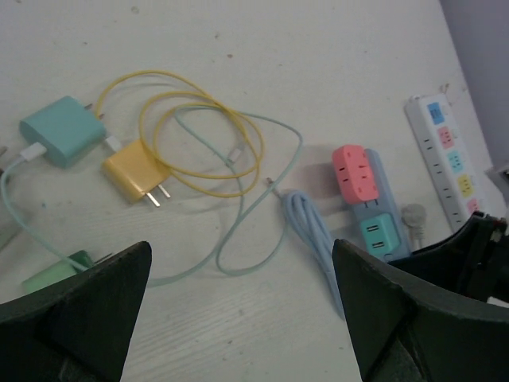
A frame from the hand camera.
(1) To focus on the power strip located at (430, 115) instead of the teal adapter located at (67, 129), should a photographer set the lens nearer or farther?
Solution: farther
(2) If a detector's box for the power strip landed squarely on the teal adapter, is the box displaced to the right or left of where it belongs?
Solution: left
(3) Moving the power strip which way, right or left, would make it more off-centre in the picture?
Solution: right
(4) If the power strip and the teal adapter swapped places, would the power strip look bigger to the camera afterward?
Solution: yes
